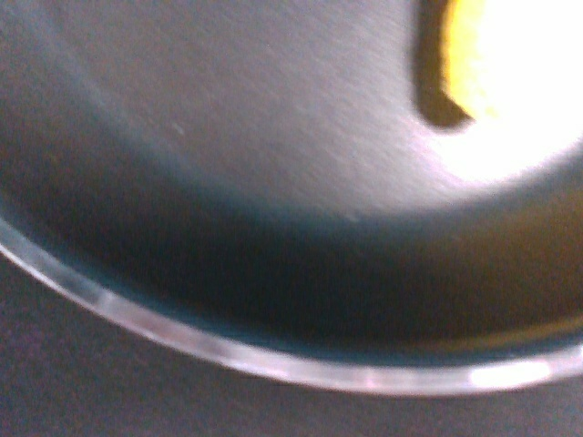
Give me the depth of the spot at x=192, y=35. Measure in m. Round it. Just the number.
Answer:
0.14
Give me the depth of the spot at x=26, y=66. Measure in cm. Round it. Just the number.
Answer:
13
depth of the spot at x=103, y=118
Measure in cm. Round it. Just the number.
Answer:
13
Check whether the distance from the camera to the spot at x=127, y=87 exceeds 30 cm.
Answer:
No.
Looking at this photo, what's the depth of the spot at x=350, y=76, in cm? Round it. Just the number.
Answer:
14
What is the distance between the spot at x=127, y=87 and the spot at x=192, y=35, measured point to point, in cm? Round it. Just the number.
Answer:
2
